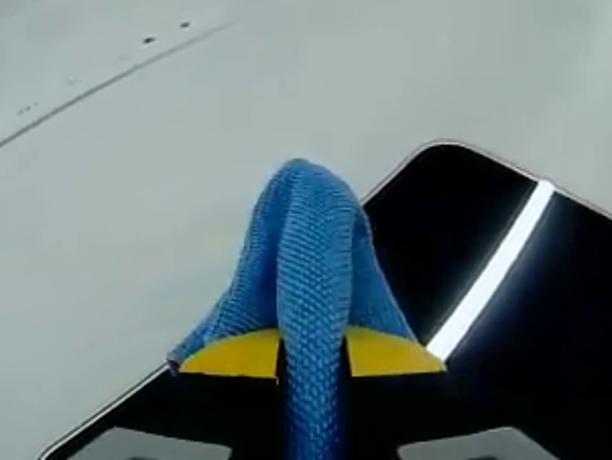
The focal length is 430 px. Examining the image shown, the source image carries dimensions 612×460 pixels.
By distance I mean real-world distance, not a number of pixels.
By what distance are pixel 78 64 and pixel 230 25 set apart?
0.13 m

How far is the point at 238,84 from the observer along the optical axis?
252 millimetres

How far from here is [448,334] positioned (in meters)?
0.14

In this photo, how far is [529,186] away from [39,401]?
218 mm

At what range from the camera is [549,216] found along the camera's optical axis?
16.1cm

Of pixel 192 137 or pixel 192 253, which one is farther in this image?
pixel 192 137

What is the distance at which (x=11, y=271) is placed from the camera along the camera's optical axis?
166 mm

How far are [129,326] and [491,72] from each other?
24.9cm

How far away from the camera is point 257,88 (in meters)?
0.25

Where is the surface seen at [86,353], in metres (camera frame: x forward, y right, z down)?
(0.142, -0.081, 0.050)

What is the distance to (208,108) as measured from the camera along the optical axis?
0.24 metres

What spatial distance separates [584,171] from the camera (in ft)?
0.60

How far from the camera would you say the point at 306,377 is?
9.2 cm

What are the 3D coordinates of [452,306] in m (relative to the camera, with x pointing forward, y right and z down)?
(0.143, 0.050, 0.028)

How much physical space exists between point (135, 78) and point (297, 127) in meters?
0.14

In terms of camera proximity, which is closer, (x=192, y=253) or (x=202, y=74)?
(x=192, y=253)

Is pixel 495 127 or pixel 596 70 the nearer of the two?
pixel 495 127
